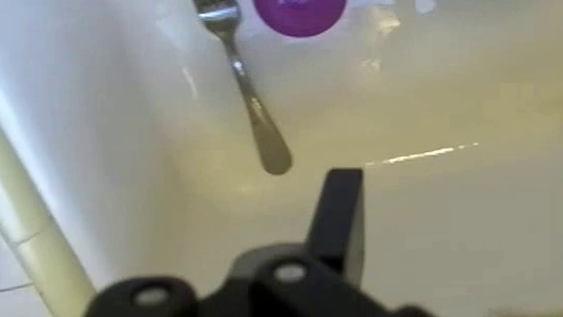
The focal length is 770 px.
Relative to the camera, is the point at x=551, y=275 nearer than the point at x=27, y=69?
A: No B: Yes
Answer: A
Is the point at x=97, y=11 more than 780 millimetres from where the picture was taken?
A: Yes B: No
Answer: B
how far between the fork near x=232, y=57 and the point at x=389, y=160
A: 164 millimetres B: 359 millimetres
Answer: A
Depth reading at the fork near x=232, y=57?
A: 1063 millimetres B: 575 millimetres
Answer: B
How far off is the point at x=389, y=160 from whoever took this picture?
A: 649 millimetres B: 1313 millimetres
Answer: A
